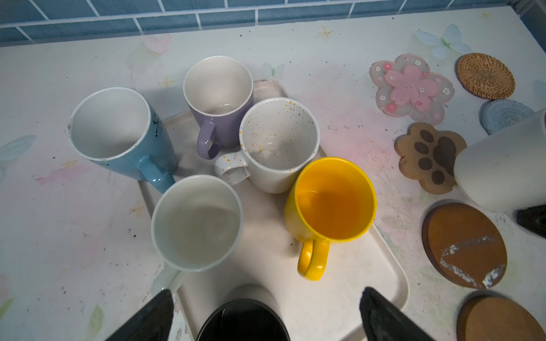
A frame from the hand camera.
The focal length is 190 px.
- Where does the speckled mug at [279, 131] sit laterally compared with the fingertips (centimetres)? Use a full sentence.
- Measured left/right from the fingertips, the speckled mug at [279, 131] sits 1.9 centimetres to the right.
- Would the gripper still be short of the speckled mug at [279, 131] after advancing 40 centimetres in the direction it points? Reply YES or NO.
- NO
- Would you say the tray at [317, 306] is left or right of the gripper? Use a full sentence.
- For alignment with the tray at [317, 306], the direction of travel is right.
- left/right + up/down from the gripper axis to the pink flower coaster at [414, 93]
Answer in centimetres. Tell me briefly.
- Shift 27.6 centimetres to the right and 6.5 centimetres up.
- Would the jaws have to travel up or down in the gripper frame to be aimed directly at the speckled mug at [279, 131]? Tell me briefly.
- Shift up.
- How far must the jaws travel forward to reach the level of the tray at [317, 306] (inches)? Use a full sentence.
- Counting only the direction the gripper points, the tray at [317, 306] is ahead of the jaw tips by 3.6 inches.
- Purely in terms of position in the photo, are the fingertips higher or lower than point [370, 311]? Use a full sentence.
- The fingertips are higher in the photo.
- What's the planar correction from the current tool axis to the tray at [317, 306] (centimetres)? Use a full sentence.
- Move the gripper 6.6 centimetres to the right and 16.1 centimetres down.
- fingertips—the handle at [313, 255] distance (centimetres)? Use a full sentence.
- The handle at [313, 255] is located 10.5 centimetres from the end effector's fingertips.
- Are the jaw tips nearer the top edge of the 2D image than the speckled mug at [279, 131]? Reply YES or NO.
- NO.
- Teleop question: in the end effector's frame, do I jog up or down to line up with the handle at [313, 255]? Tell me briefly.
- It's down.
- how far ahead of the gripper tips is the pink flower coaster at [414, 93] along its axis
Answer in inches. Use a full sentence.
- The along-axis distance from the fingertips to the pink flower coaster at [414, 93] works out to 12.9 inches.
